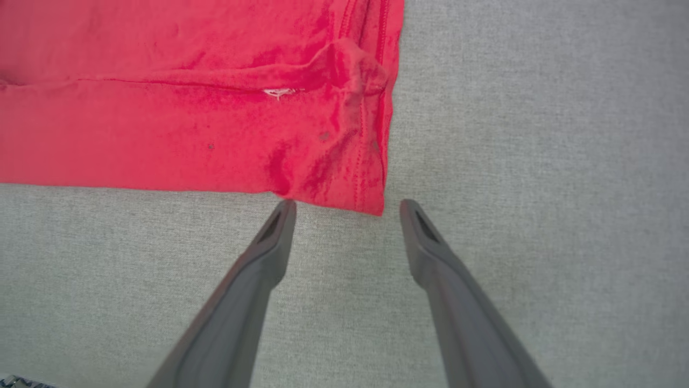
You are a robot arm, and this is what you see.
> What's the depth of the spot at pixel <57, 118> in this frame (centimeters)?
roughly 18.4 centimeters
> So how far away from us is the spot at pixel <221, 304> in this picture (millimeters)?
roughly 62 millimeters
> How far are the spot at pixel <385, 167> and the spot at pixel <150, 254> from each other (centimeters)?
roughly 16.6 centimeters
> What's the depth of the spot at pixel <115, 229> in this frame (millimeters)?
roughly 177 millimeters
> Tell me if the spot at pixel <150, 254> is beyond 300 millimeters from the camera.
no
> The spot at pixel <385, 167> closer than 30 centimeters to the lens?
yes
